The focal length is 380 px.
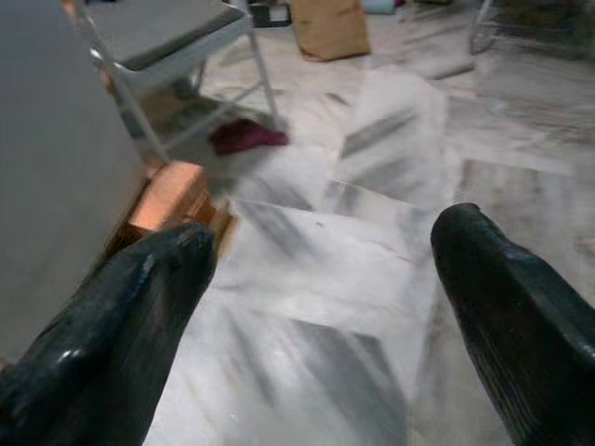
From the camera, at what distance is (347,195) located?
1.044 m

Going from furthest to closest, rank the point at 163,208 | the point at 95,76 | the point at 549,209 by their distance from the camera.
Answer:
the point at 549,209, the point at 163,208, the point at 95,76

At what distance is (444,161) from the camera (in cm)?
111.5

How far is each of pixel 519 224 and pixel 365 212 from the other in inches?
15.20

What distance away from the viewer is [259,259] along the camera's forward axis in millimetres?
927

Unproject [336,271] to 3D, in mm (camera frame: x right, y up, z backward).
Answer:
(91, -127, -898)

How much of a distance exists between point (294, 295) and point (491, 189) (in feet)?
2.043

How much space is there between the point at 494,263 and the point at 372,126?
3.989ft

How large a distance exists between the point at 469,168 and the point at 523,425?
113.5 cm

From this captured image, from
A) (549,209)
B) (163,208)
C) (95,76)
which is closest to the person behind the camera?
(95,76)

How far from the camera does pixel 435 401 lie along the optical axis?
28.26 inches

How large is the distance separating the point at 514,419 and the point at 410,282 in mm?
841

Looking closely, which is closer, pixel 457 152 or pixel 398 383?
pixel 398 383

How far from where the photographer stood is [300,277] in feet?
2.926

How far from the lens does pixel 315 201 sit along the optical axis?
1.037m

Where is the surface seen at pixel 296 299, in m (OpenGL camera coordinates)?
(-0.004, -0.185, -0.858)

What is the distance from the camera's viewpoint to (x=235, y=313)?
33.22 inches

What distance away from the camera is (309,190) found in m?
1.064

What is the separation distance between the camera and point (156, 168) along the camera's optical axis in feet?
2.828

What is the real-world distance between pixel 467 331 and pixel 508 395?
0.018 m

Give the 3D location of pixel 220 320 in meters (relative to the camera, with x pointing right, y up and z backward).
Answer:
(-0.171, -0.225, -0.836)

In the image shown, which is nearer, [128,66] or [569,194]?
[128,66]

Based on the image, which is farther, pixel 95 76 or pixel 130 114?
pixel 130 114
